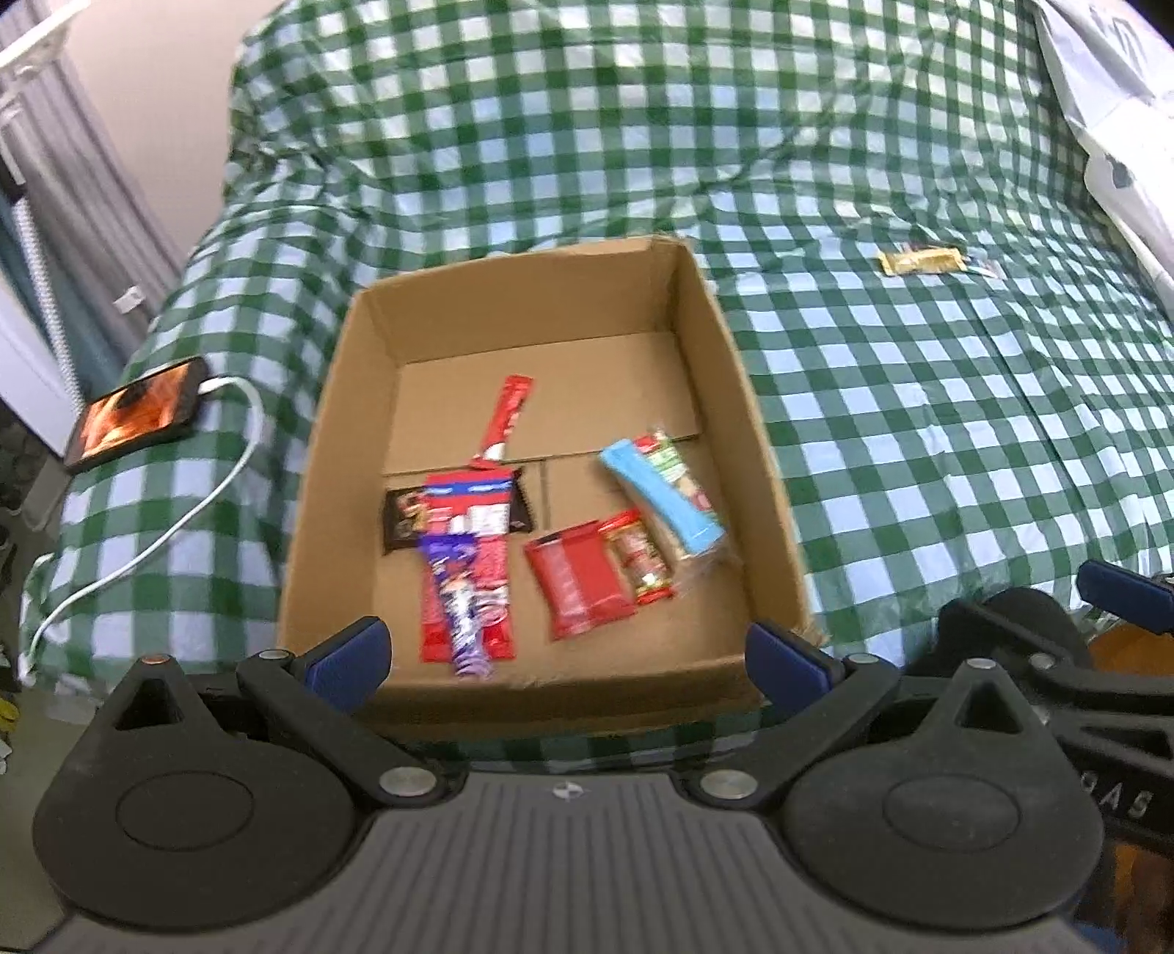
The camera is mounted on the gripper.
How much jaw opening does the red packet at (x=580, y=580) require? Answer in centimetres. 5.2 cm
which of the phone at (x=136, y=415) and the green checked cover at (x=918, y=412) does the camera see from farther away the green checked cover
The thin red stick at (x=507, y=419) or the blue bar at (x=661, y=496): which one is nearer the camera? the blue bar
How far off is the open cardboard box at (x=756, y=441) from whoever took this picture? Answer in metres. 0.296 m
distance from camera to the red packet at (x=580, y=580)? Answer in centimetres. 35.3 cm
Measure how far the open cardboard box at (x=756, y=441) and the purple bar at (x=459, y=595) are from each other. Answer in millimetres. 200 mm
